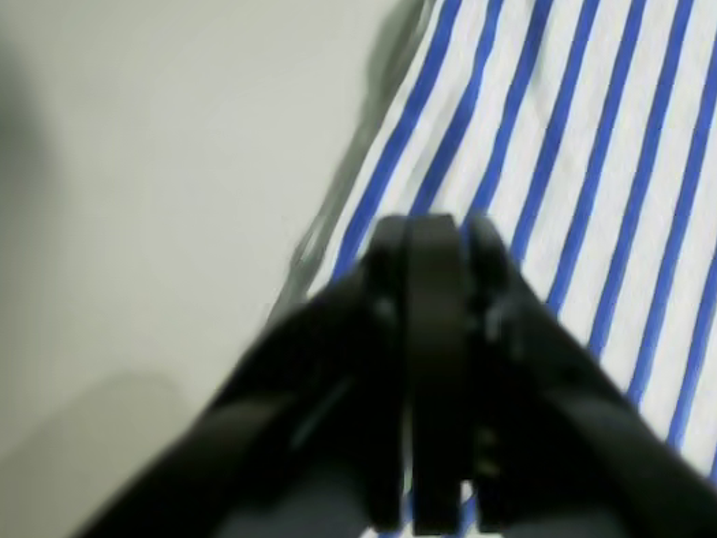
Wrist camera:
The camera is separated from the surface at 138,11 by 23.8 cm.
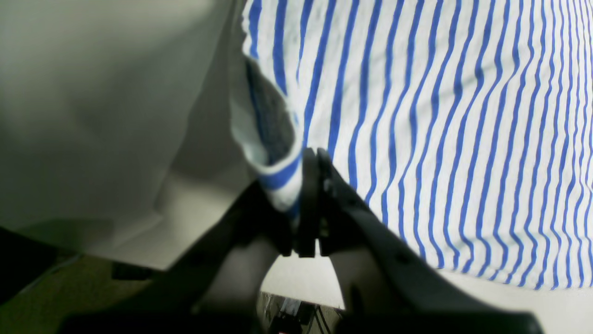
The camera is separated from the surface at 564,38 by 22.7 cm.
